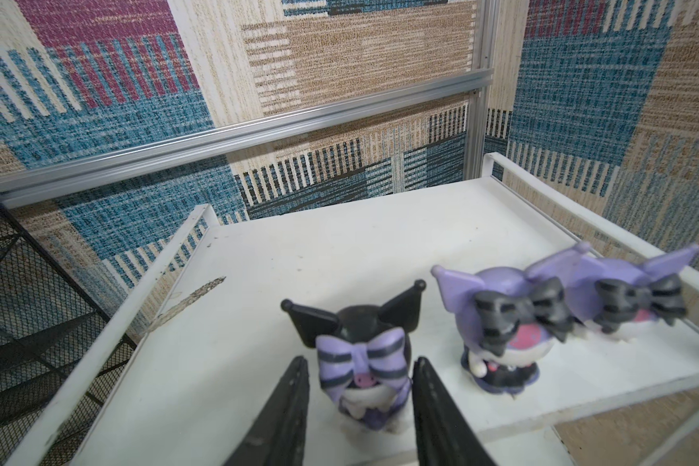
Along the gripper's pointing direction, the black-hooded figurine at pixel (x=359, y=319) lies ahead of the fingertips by 0.008 m.
